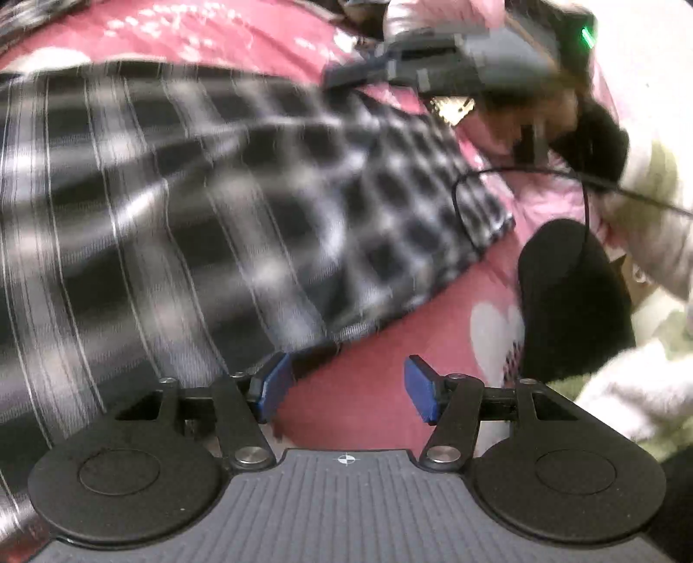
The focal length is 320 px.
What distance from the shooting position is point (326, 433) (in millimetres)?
151

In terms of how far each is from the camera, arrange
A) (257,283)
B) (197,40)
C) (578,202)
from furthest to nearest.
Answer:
(578,202)
(197,40)
(257,283)

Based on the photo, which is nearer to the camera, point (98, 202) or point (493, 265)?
point (98, 202)

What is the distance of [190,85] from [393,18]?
0.471 m

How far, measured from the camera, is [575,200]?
491 millimetres

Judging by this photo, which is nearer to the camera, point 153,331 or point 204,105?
point 153,331

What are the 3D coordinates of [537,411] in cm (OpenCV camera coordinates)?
(5.4, 3.6, 7.7)

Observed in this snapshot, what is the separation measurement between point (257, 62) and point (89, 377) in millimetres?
280

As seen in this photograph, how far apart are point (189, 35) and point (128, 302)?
256 mm

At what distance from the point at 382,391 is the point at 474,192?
11.98 inches

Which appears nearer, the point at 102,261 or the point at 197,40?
the point at 102,261

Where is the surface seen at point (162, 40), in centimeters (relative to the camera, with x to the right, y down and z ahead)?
(-15.6, -20.6, 17.8)

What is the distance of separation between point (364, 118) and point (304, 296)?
191 mm

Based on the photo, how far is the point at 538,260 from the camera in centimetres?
36.9

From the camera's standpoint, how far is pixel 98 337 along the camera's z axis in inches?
3.88

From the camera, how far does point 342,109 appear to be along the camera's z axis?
0.254 meters

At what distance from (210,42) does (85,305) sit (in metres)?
0.256

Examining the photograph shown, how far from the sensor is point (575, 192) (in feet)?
1.592

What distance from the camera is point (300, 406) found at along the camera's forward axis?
147mm

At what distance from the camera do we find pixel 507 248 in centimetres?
39.6

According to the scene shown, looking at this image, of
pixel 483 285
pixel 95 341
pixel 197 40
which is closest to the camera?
pixel 95 341

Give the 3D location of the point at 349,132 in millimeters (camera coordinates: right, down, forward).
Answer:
(1, -128, 248)

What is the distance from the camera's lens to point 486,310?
0.957 ft
